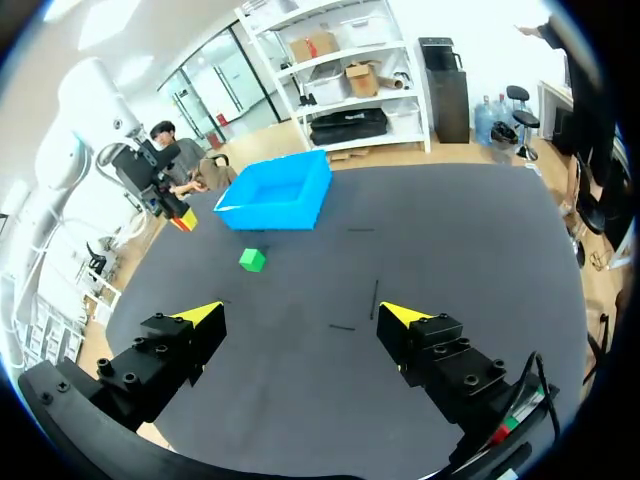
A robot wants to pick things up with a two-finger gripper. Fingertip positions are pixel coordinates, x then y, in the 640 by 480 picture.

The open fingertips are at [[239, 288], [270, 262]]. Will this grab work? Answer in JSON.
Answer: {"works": false, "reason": "slips"}

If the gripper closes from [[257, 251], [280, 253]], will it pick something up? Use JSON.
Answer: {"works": false, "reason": "slips"}

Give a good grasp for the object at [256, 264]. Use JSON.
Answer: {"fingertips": [[241, 276], [271, 251]]}

